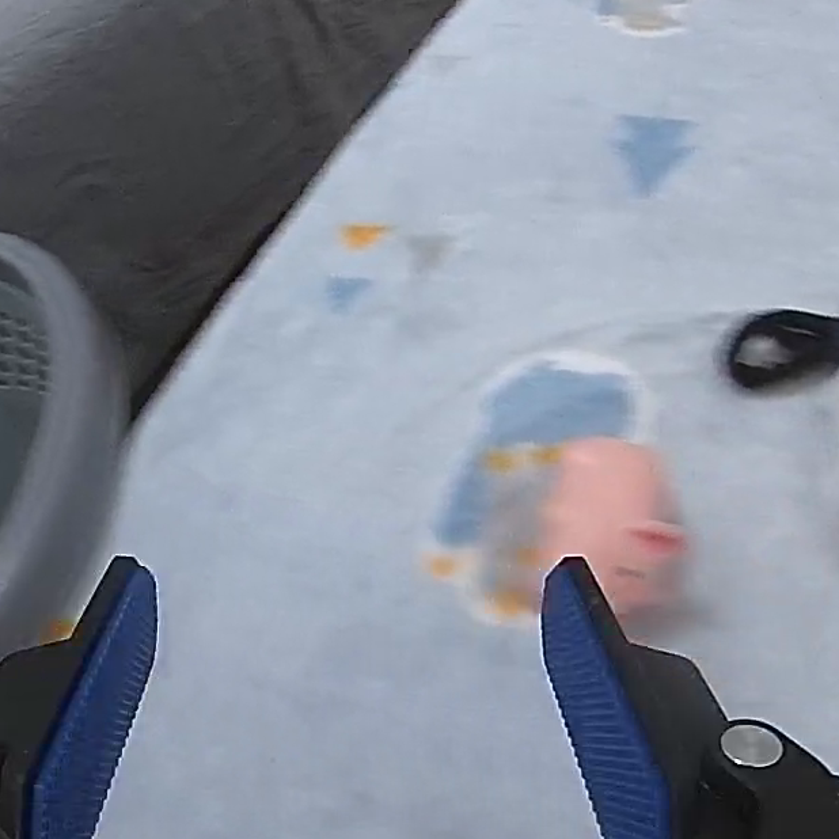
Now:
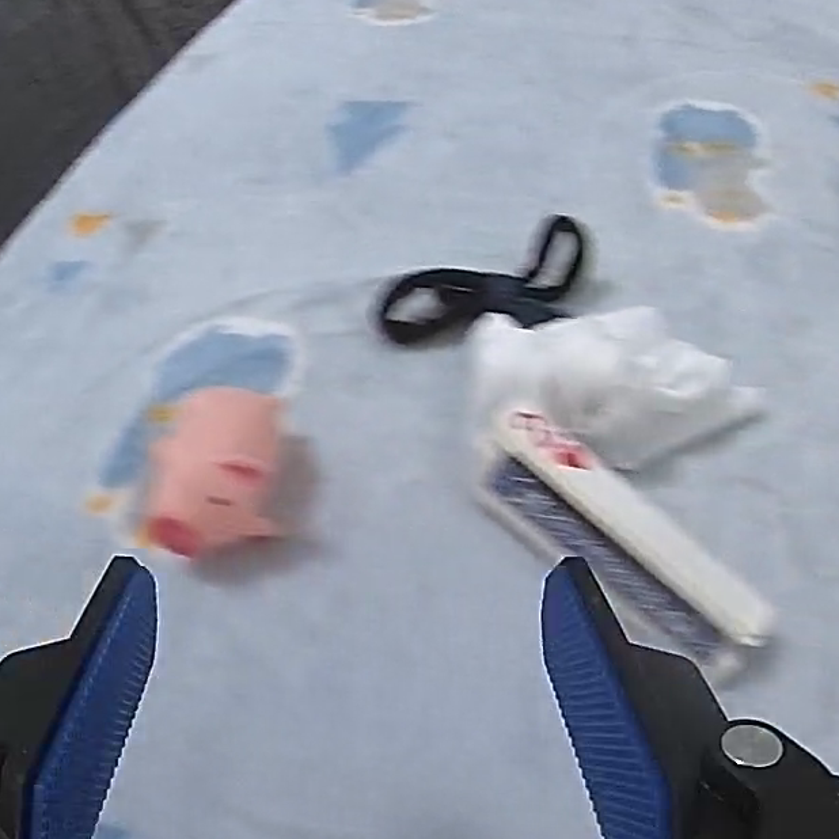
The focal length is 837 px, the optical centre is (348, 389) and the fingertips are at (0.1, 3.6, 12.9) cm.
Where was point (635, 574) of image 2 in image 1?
out of view
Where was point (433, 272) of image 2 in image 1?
[777, 313]
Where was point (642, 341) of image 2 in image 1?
out of view
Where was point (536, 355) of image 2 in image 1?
out of view
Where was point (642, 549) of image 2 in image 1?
out of view
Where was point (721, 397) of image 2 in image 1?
out of view
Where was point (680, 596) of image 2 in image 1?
out of view
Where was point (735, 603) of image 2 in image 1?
out of view
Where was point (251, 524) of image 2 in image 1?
[650, 594]
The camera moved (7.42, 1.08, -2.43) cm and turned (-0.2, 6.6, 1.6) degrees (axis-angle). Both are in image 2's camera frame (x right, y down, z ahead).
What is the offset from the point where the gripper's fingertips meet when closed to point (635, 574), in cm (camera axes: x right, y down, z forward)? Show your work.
Match in image 1: out of view, so can't triangulate
Depth ≈ 19.0 cm
Right of the camera ≈ 6.9 cm
Down from the camera ≈ 4.5 cm
Offset = (right, down, depth) − fingertips = (6.9, 4.5, 19.0) − (0.1, 3.6, 12.9) = (6.8, 0.9, 6.1) cm
Between the fingers? no
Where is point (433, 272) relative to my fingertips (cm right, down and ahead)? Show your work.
Match in image 1: (777, 313)
Lens distortion: too large to triangulate
Depth ≈ 26.5 cm
Right of the camera = (x − centre x) × depth / focal length = (433 − 348) × 26.5 / 837 = 2.7 cm
Down from the camera = (y − centre y) × depth / focal length = (272 − 389) × 26.5 / 837 = -3.7 cm
Offset = (right, down, depth) − fingertips = (2.7, -3.7, 26.5) − (0.1, 3.6, 12.9) = (2.6, -7.3, 13.6) cm
Between the fingers? no
